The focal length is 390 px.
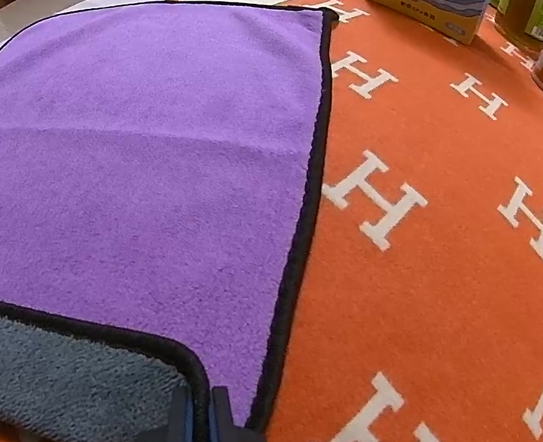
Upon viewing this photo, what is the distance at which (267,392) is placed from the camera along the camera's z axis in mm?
130

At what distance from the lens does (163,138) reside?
0.653ft

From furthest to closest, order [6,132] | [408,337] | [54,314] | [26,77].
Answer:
[26,77] → [6,132] → [408,337] → [54,314]

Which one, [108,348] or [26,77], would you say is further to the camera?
[26,77]

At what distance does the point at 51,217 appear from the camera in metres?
0.165

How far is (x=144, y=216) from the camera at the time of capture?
169mm

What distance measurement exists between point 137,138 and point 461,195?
0.597 ft

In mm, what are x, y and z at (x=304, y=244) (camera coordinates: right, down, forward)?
(14, 10, 169)

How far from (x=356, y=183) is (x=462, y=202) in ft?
0.212

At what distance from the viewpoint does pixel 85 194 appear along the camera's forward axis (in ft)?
0.572

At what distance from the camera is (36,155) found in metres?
0.188

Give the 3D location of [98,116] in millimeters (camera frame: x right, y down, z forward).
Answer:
(-98, -66, 208)

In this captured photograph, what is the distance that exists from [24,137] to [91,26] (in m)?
0.144

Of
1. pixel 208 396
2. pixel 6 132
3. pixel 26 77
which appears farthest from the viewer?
pixel 26 77

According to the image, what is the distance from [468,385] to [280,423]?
0.086 metres

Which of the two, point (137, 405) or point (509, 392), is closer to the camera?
point (137, 405)

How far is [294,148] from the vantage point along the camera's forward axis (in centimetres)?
20.2

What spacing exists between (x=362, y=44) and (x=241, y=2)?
0.359ft

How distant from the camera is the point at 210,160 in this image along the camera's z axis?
0.630 ft

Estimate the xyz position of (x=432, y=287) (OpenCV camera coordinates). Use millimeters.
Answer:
(76, 28, 169)

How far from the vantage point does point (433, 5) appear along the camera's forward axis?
324 millimetres

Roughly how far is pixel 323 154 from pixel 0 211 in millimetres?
170

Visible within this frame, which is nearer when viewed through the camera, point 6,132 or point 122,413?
point 122,413
